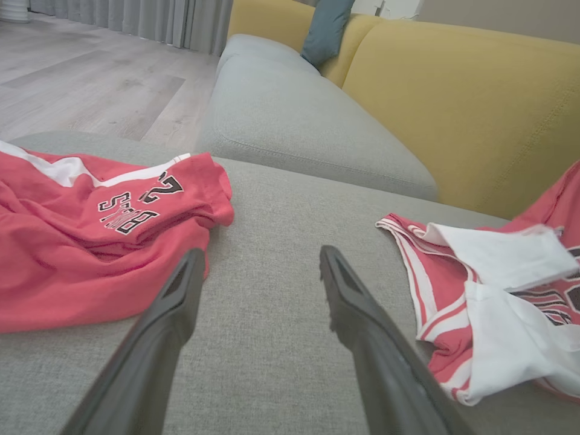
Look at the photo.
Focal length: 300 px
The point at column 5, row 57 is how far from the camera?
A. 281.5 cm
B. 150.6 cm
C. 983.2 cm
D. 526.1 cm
B
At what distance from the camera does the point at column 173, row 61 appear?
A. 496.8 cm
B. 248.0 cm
B
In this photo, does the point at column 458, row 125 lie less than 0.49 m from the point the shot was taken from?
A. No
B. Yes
A
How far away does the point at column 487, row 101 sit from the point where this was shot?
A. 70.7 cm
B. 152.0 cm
A
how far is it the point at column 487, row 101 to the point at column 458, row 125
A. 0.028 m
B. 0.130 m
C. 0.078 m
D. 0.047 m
C
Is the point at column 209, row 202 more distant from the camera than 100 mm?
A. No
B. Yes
B
